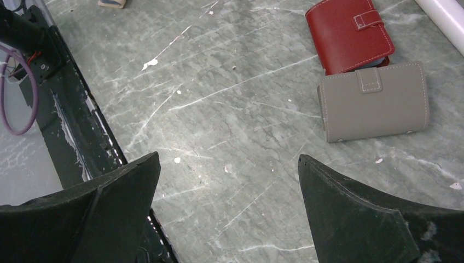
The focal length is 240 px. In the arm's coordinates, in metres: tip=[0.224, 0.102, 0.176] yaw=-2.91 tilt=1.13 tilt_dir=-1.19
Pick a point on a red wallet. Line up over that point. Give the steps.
Red wallet: at (353, 44)
Spot straight below the gripper: (271, 174)
Error right in the image ≈ 0.109 m
Error up in the image ≈ 0.149 m
Image right, in the arm's axes = (cos(yaw), sin(yaw)) = (cos(-2.91), sin(-2.91)) = (-0.973, -0.230)
Image up, in the arm's axes = (-sin(yaw), cos(yaw)) = (0.230, -0.973)
Move = error right × image right + error up × image up = 0.109 × (-0.973, -0.230) + 0.149 × (0.230, -0.973) = (-0.072, -0.170) m
New position = tip + move = (0.224, 0.102) + (-0.072, -0.170) = (0.152, -0.068) m
Length of the move = √((-0.072)² + (-0.170)²) = 0.185 m
Lined up to begin with (within 0.02 m)? 0.185 ≥ 0.02, so no
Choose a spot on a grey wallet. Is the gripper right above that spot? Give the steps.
Grey wallet: at (372, 98)
Spot straight below the gripper: (271, 174)
Error right in the image ≈ 0.120 m
Error up in the image ≈ 0.079 m
Image right, in the arm's axes = (cos(yaw), sin(yaw)) = (cos(-2.91), sin(-2.91)) = (-0.973, -0.230)
Image up, in the arm's axes = (-sin(yaw), cos(yaw)) = (0.230, -0.973)
Move = error right × image right + error up × image up = 0.120 × (-0.973, -0.230) + 0.079 × (0.230, -0.973) = (-0.099, -0.104) m
New position = tip + move = (0.224, 0.102) + (-0.099, -0.104) = (0.125, -0.002) m
Length of the move = √((-0.099)² + (-0.104)²) = 0.144 m
Lined up (within 0.02 m)? 0.144 ≥ 0.02, so no
